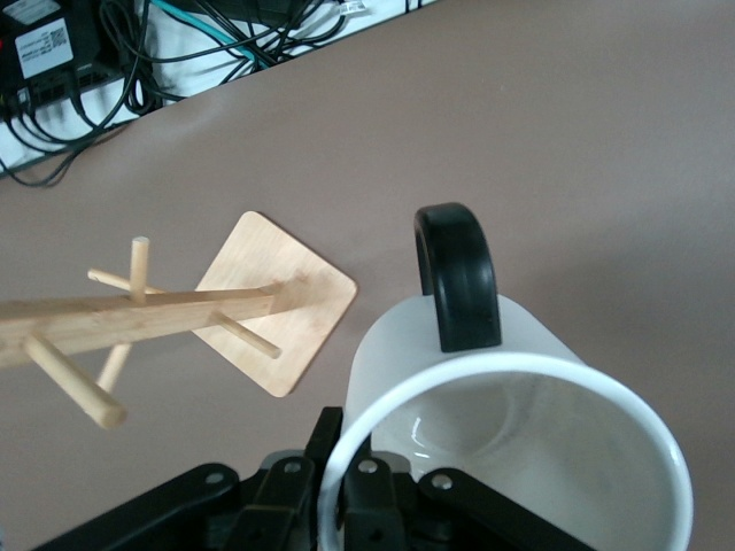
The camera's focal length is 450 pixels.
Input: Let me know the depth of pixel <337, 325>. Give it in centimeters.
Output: Approximately 49.8 centimeters.
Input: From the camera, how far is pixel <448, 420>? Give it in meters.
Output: Approximately 0.207 meters.
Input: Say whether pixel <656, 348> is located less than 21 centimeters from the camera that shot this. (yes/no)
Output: No.
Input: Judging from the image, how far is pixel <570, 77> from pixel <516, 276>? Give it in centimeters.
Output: Approximately 21.1 centimeters.
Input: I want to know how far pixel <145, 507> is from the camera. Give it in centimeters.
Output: Approximately 9.9 centimeters.
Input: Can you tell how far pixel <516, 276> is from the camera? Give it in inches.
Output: Approximately 18.3 inches.
